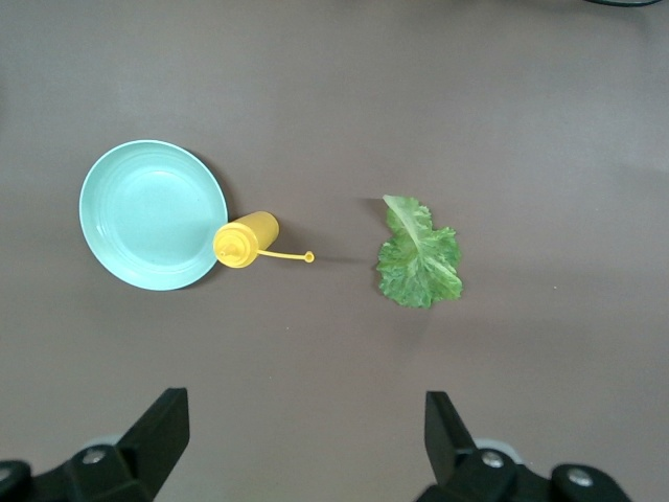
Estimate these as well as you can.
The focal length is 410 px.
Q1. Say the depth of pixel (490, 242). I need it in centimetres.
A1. About 54.9 cm.

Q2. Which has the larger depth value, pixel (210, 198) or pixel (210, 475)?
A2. Pixel (210, 475).

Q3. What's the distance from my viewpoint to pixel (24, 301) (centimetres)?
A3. About 58.7 cm.

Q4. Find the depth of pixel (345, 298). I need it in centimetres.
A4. About 57.1 cm.

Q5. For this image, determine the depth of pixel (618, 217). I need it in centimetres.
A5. About 53.7 cm.

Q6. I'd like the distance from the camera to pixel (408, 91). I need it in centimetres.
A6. About 51.3 cm.

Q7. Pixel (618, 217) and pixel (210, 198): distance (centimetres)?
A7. About 54.5 cm.

